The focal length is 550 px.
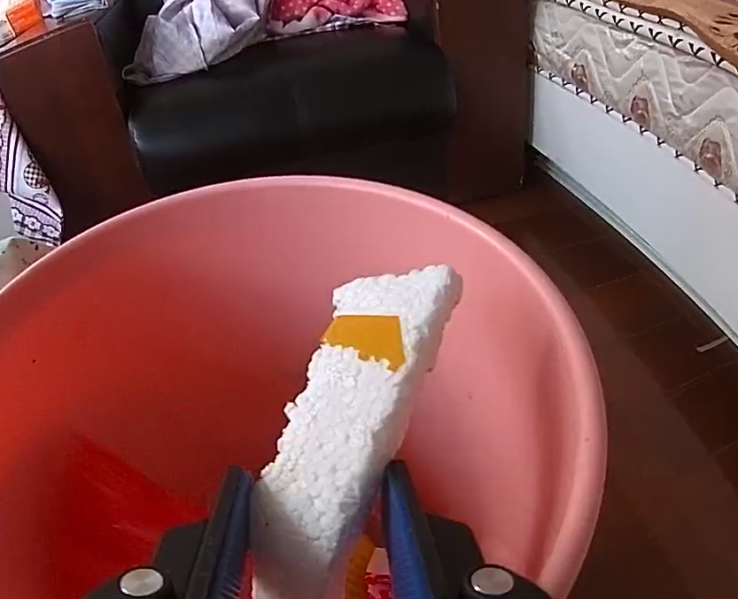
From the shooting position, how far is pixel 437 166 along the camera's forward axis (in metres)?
1.00

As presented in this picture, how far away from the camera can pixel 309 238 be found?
0.23m

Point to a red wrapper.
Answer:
[119,483]

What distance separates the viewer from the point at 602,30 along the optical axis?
0.73 meters

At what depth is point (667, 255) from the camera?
79.0cm

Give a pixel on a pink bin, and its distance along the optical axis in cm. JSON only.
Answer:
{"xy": [172, 324], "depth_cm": 23.8}

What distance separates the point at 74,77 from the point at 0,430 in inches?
28.54

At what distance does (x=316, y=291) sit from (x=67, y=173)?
29.30 inches

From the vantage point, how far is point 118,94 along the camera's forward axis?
2.470 ft

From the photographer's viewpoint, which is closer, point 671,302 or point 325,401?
point 325,401

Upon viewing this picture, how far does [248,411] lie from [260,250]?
0.09m

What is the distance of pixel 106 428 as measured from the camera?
8.88 inches

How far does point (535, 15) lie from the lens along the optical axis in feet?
2.88

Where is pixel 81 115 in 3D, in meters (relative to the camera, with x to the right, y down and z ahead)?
(-0.441, -0.299, 0.737)

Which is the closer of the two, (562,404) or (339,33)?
(562,404)

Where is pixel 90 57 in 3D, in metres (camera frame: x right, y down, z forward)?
(-0.410, -0.378, 0.693)

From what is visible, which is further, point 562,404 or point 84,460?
point 84,460

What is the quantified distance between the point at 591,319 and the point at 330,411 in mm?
805

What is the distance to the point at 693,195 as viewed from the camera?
2.232 ft
